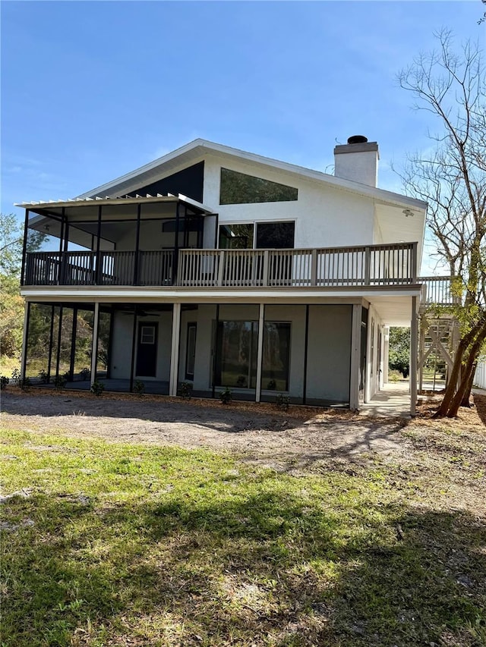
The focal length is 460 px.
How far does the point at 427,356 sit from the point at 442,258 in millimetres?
7048

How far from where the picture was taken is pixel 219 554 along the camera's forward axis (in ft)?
12.4

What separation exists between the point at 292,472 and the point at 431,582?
2.86m

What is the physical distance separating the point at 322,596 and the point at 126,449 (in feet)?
14.4

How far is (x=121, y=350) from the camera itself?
1808 centimetres

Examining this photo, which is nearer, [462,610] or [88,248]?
[462,610]

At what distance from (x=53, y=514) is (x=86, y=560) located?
971mm

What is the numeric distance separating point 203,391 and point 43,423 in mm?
6299

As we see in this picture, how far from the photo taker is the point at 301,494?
525 centimetres

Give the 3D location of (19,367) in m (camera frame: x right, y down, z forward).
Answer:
(-12.01, 2.36, 24.81)

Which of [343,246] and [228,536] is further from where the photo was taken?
[343,246]

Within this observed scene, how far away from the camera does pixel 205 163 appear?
604 inches

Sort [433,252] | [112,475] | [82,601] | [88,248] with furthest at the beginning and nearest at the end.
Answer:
[433,252] → [88,248] → [112,475] → [82,601]

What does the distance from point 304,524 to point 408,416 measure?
8.31 meters

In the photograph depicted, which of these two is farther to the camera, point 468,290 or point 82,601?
point 468,290

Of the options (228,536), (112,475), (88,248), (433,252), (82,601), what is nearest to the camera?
(82,601)

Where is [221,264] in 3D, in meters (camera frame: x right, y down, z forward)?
(-0.62, -1.70, 13.26)

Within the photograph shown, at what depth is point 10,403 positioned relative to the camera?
11656 millimetres

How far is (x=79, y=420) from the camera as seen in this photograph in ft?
31.1

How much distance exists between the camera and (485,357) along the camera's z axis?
52.0 ft

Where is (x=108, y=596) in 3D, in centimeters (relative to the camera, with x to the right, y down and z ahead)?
(-89, 182, 308)

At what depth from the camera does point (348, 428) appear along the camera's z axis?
387 inches

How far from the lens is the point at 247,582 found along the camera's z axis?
11.1 feet
